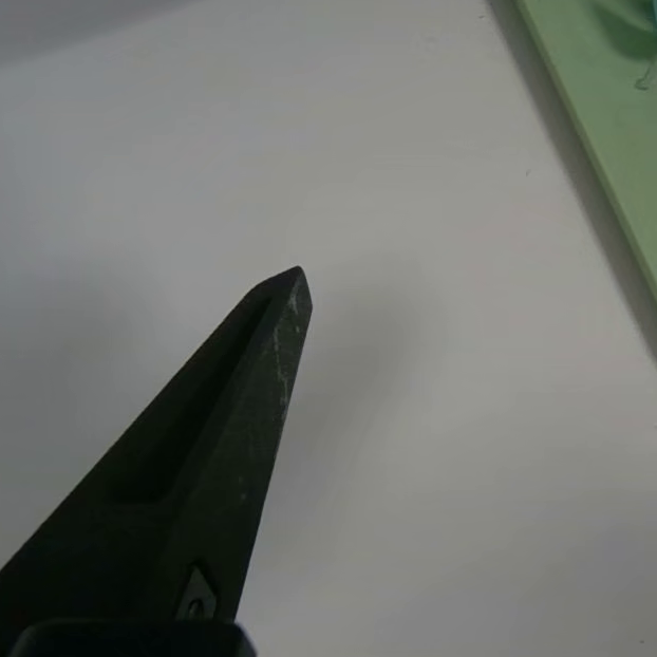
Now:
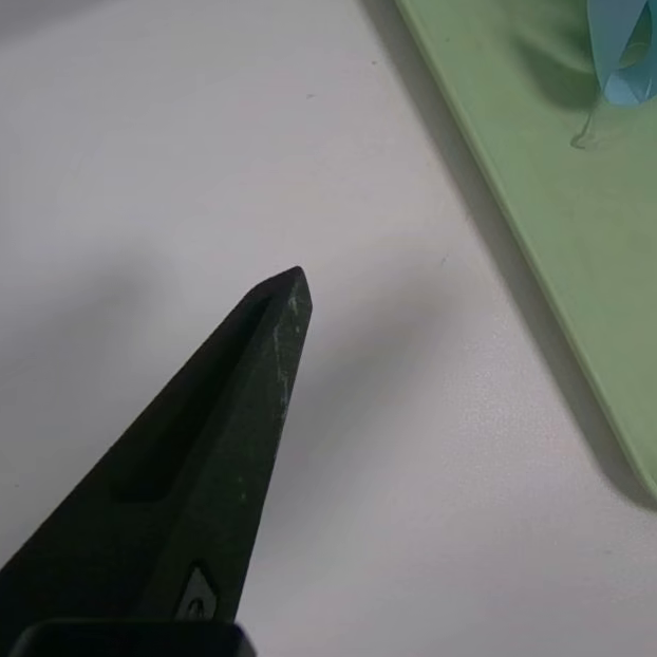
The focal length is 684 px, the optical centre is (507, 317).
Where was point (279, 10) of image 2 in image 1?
out of view
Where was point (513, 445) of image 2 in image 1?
[580, 326]
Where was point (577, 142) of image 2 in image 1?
[640, 83]
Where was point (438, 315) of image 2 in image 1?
[523, 215]
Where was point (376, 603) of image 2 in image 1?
[462, 446]
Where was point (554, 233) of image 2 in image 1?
[619, 156]
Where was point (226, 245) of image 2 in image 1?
[360, 149]
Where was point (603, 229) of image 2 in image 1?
out of view
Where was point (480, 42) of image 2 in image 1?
[564, 4]
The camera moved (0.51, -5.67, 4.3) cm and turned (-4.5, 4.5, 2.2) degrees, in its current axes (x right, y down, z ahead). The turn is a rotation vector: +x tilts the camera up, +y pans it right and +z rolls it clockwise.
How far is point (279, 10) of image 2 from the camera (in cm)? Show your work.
Same point in image 1: out of view, so can't triangulate
Estimated depth ~ 19.7 cm
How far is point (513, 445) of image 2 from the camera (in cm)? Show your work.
Same point in image 1: (580, 326)
Lens distortion: small
With the camera's turn undone = (580, 326) rotated by (4.5, -4.5, -2.2) degrees = (525, 271)
Parallax in y = 271 - 445 = -174 px
Pixels from centre = 271 - 317 = -46 px
Depth = (focal length * move down - pixels from centre * move ahead) / parallax = (684 * (-5.67) - (-46) * 4.3) / (-174) = (-3878.28 - (-197.8)) / (-174) = -3680.48 / (-174) = 21.2 cm
